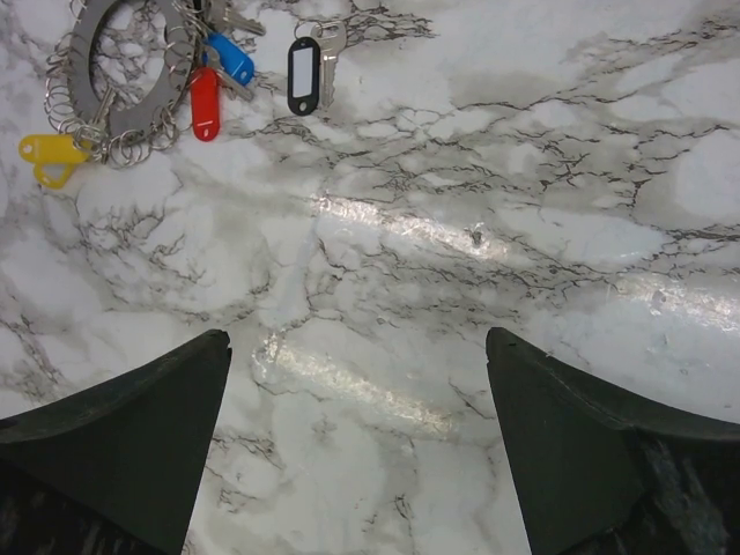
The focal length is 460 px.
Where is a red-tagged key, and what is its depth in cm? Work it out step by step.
Pixel: (204, 89)
Edges: (205, 67), (205, 140)
Size in the image = 140 − 67 = 73 px
Physical size ≈ 4.8 cm
Distance = focal length × physical size / size in the image = 460 × 4.8 / 73 = 30.2 cm
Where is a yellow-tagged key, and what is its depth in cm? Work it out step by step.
Pixel: (37, 149)
Edges: (19, 149), (78, 149)
Size in the image = 78 − 19 = 59 px
Physical size ≈ 4.3 cm
Distance = focal length × physical size / size in the image = 460 × 4.3 / 59 = 33.5 cm
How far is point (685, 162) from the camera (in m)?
0.206
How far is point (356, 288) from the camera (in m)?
0.264
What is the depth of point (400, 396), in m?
0.250
